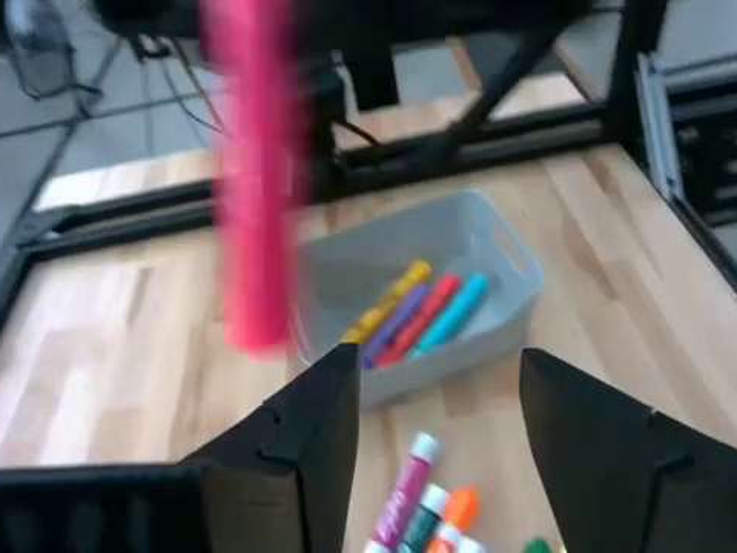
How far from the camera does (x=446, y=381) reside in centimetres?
41.5

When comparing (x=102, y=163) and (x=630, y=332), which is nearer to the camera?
(x=630, y=332)

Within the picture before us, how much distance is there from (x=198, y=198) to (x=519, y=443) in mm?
474

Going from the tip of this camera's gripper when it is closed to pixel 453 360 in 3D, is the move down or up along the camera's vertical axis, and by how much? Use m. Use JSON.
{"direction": "down", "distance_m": 0.047}

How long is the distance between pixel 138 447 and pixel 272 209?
392 millimetres

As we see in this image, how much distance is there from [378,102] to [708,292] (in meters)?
0.549

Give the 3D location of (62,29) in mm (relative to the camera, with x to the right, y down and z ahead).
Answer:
(-1648, -1329, 2781)

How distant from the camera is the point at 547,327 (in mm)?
430

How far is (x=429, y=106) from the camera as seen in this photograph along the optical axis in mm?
691

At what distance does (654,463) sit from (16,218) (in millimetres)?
2711

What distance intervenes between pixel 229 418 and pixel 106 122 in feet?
9.008

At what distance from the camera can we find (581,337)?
1.371ft

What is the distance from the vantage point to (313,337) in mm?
467

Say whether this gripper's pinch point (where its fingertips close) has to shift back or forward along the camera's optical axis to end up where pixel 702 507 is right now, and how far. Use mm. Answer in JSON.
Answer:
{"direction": "back", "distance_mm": 58}

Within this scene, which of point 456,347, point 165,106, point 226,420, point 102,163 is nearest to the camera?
point 456,347

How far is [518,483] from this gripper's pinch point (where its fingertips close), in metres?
0.290

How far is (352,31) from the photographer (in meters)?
0.140

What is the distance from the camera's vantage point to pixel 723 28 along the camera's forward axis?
213.6cm

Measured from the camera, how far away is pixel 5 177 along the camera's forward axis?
2499 millimetres

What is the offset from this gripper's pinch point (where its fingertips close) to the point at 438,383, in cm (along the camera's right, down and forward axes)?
(4.2, 7.0, 30.7)

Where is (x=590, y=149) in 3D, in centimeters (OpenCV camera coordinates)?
(26.5, -15.1, 57.7)

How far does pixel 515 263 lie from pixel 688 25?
2.539m

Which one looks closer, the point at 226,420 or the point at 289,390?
the point at 289,390

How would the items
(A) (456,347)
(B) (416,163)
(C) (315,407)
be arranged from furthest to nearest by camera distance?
(B) (416,163) > (A) (456,347) > (C) (315,407)

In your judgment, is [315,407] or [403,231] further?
[403,231]

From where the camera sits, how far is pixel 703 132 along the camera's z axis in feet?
1.859

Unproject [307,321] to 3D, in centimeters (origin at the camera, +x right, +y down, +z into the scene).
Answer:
(-5.6, 4.2, 46.9)
